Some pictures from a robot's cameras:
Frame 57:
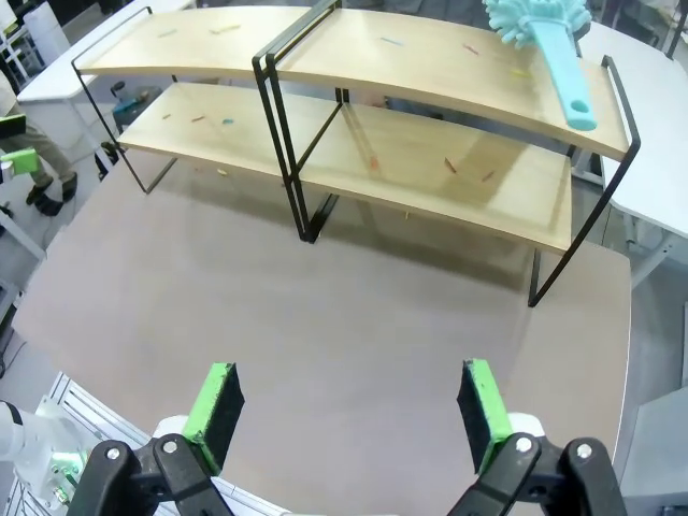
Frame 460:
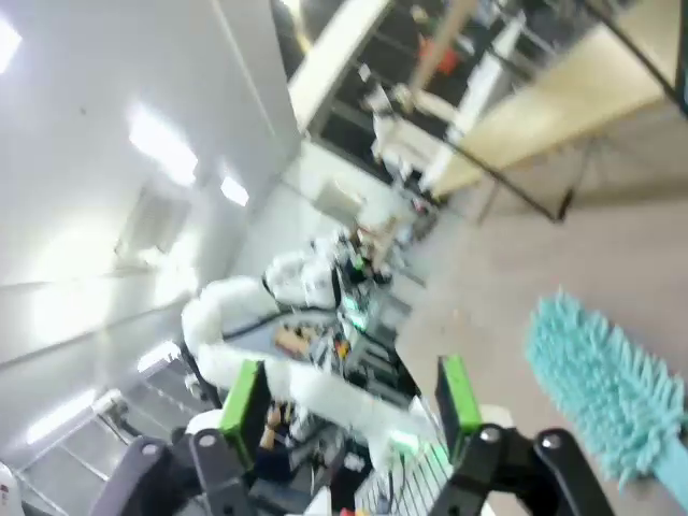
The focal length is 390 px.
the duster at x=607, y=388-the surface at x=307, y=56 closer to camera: duster at x=607, y=388
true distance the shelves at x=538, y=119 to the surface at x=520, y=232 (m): 0.311
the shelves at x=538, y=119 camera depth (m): 0.488
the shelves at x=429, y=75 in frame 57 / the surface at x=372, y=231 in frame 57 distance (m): 0.347
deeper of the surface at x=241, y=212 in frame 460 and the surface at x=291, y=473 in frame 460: surface at x=241, y=212 in frame 460
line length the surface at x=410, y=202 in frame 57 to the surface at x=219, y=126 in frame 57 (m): 0.370
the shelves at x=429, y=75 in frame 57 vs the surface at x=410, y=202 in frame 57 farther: surface at x=410, y=202 in frame 57
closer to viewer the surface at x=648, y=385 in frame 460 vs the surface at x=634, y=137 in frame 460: surface at x=648, y=385 in frame 460
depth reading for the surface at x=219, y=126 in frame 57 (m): 0.636
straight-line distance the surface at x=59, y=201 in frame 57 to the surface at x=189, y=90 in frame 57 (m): 1.894
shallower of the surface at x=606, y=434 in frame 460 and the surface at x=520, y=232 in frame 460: surface at x=606, y=434 in frame 460
